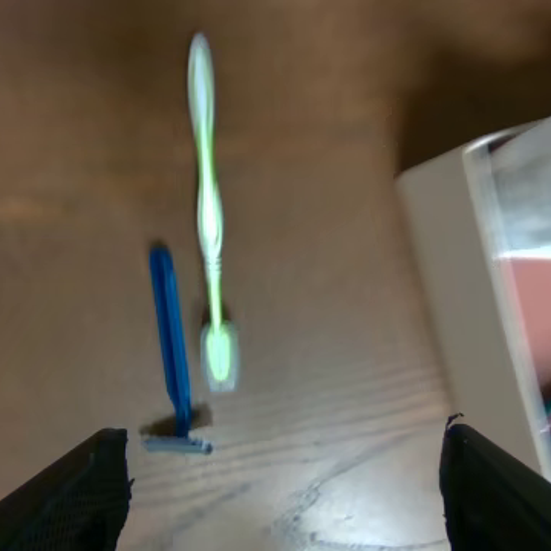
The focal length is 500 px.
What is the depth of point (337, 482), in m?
0.300
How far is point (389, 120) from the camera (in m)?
0.296
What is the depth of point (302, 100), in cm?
29.0
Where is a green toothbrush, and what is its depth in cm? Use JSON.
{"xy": [218, 339], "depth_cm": 28.4}
